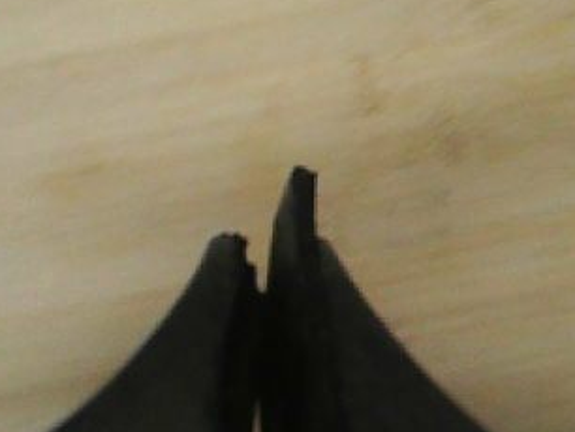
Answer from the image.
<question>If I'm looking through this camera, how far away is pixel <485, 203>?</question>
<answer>Its depth is about 24.7 cm.</answer>
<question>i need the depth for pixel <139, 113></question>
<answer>Around 25.7 cm.</answer>
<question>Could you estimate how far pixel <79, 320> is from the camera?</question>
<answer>It's 24.6 cm away.</answer>
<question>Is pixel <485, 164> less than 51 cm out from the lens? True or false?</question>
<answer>true</answer>
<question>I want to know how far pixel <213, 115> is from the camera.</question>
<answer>Estimated at 25.6 cm.</answer>
